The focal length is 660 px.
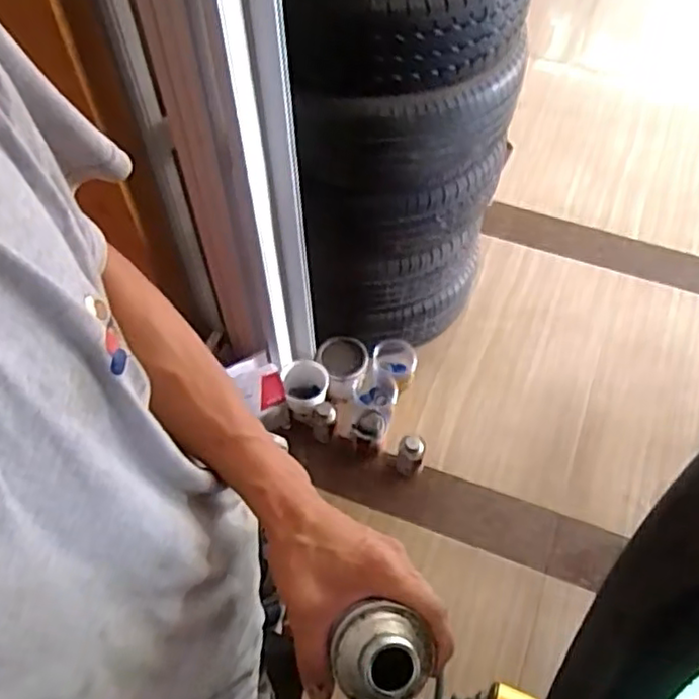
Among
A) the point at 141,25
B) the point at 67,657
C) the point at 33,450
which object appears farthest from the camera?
the point at 141,25

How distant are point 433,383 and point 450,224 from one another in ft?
1.616

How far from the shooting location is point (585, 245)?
199.7cm

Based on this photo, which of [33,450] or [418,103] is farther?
[418,103]

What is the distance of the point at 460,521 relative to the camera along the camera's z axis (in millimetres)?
1504

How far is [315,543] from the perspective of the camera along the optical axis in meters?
0.432

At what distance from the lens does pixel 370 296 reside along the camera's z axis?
4.999 ft

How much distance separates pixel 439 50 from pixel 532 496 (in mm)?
988

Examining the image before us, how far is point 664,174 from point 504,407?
1.060 metres

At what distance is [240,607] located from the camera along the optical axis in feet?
1.580

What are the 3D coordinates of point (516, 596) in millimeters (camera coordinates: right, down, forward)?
(372, 550, 1416)

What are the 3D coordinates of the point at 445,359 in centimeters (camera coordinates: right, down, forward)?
(26.0, 3.0, 177.0)

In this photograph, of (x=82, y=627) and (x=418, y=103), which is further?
(x=418, y=103)

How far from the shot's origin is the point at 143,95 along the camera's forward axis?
1.136m

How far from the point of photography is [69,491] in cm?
28.6

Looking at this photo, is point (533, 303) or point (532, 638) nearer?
point (532, 638)

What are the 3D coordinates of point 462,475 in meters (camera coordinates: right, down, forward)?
(0.280, 0.313, 1.595)

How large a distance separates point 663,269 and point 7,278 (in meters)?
1.983

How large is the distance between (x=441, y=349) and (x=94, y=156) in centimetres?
143.3

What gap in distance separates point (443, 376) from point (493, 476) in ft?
1.008

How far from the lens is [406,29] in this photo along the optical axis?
1067mm

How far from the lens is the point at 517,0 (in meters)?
1.143

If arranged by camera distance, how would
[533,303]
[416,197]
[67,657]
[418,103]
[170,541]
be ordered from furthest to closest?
[533,303] > [416,197] > [418,103] > [170,541] > [67,657]
